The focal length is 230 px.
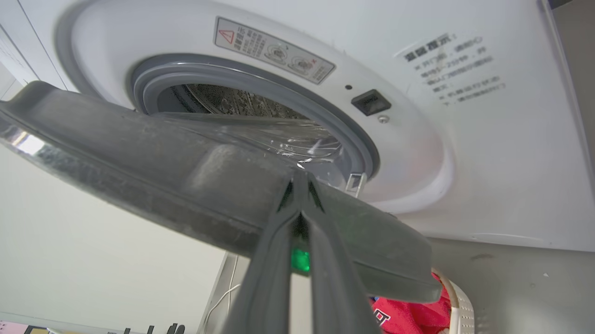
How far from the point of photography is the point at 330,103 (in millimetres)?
199

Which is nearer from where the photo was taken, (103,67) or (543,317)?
(103,67)

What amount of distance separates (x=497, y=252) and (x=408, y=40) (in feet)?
1.793

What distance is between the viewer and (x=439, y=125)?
16.4cm

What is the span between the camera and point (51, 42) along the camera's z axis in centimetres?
20.3

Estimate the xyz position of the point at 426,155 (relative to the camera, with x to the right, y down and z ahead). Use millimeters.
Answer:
(134, -10, 232)

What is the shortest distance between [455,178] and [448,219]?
173mm

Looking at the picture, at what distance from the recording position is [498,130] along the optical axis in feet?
0.469

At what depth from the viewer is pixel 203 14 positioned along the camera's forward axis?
148 mm

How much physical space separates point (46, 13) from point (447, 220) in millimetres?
527

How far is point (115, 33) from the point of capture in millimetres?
185

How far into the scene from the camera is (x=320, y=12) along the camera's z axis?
11.1 centimetres

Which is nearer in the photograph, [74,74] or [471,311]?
[74,74]

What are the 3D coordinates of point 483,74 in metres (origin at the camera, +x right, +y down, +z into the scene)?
(0.094, -0.045, 0.111)

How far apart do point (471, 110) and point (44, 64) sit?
41.6 cm

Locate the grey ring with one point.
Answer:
(144, 92)

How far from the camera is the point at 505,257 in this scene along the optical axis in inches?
17.09
